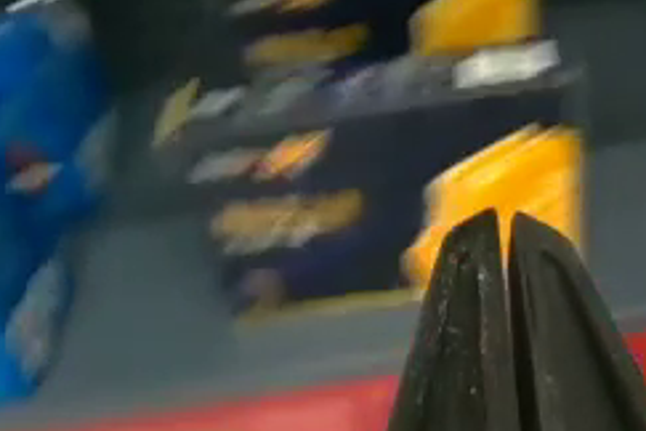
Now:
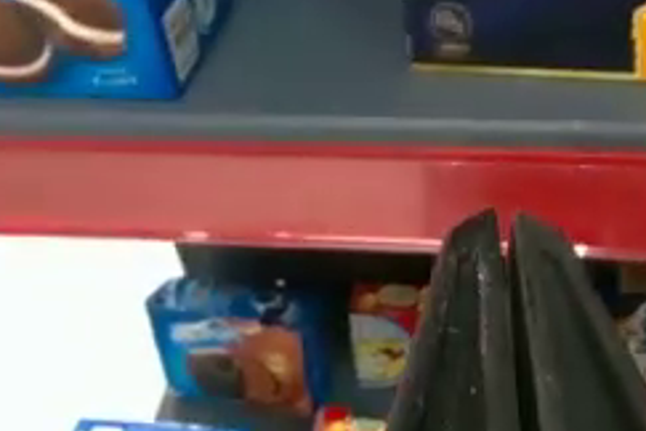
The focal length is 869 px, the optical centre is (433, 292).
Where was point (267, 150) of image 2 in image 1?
[122, 425]
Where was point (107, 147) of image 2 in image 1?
out of view
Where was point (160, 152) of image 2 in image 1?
out of view
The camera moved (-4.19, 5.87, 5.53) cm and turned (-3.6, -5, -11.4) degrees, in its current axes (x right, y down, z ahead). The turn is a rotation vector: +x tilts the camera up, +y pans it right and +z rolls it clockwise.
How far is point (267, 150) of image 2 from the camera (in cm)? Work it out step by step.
Match in image 1: (122, 425)
Lens distortion: small
Corrected for the turn = (122, 425) rotated by (3.6, 5, 11.4) degrees = (192, 313)
Disparity in y = 313 - 150 = 163 px
Pixels from centre = 313 - 292 = 21 px
Depth = (focal length * move down - pixels from centre * move ahead) / disparity = (869 * 5.87 - 21 * 5.53) / 163 = (5101.03 - 116.13) / 163 = 4984.9 / 163 = 30.6 cm
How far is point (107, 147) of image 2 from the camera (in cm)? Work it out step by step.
Match in image 1: out of view, so can't triangulate
Depth: about 30.5 cm
